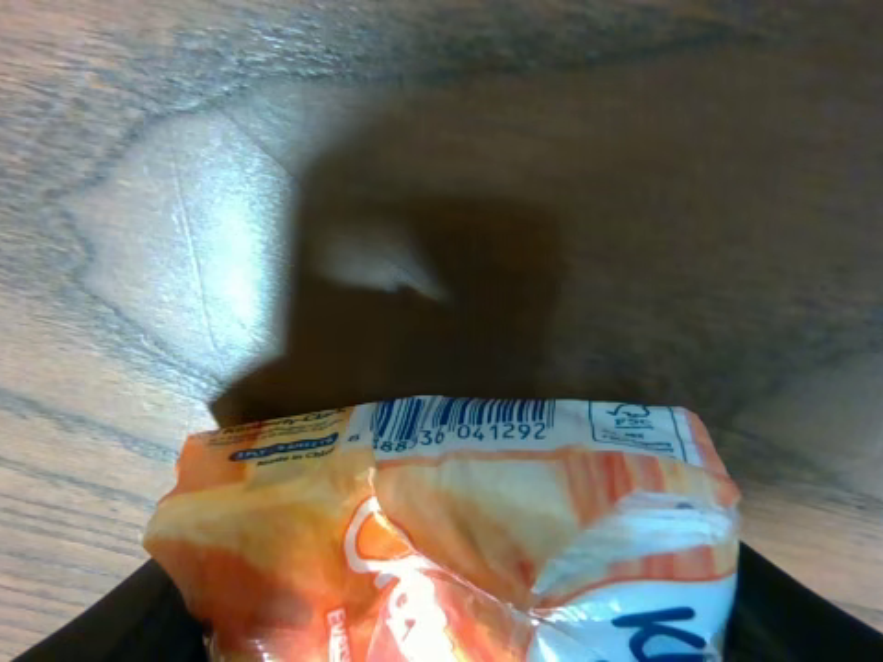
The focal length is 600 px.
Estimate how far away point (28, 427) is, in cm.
9.9
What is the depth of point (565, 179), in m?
0.07
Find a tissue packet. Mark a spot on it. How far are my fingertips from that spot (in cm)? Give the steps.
Where the fingertips would meet: at (431, 547), depth: about 9.5 cm
Tissue packet: at (444, 530), depth: about 6.4 cm
Ahead = object depth - fingertip depth = 6.4 - 9.5 = -3.1 cm
Right of the fingertips: about 0.1 cm
Down from the fingertips: about -1.3 cm
Total distance = sqrt(ahead^2 + right^2 + down^2) = sqrt((-3.1)^2 + 0.1^2 + (-1.3)^2) = 3.4 cm
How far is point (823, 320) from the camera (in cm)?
7.7
